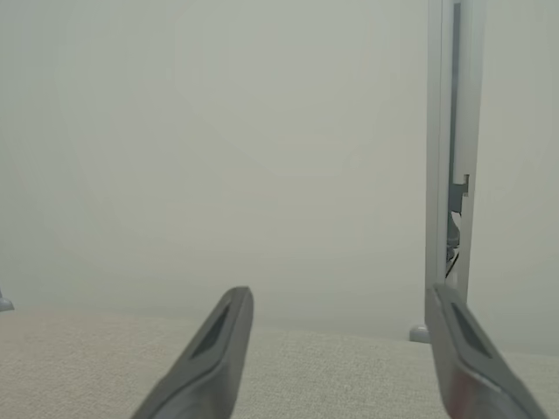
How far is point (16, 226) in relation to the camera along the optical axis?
38.62 inches

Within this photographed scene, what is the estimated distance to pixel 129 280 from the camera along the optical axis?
91.9cm

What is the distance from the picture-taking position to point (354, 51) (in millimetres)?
649

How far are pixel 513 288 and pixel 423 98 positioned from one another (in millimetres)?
337

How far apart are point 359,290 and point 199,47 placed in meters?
0.489

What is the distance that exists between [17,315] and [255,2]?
1.932ft

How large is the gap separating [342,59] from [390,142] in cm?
14.6

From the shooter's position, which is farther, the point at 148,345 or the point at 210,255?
the point at 210,255

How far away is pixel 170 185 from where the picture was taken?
0.825m

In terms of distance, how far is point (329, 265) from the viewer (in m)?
0.752

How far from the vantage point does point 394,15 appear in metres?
0.615

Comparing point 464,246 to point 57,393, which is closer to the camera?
point 57,393

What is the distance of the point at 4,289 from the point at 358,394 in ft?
3.167

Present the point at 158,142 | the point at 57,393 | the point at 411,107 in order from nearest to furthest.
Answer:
the point at 57,393, the point at 411,107, the point at 158,142

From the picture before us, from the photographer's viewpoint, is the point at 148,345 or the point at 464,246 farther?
the point at 464,246

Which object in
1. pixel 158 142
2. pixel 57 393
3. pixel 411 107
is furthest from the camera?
pixel 158 142

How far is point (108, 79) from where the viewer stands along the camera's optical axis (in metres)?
0.809

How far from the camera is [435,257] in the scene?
689 mm

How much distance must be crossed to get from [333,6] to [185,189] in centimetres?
40.3

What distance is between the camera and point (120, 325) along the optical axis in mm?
578

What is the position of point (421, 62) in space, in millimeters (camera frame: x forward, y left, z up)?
(619, -209, 217)

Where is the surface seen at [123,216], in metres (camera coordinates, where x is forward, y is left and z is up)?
(0.880, 0.298, -0.014)

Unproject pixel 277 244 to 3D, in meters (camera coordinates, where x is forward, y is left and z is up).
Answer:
(0.778, 0.001, -0.063)
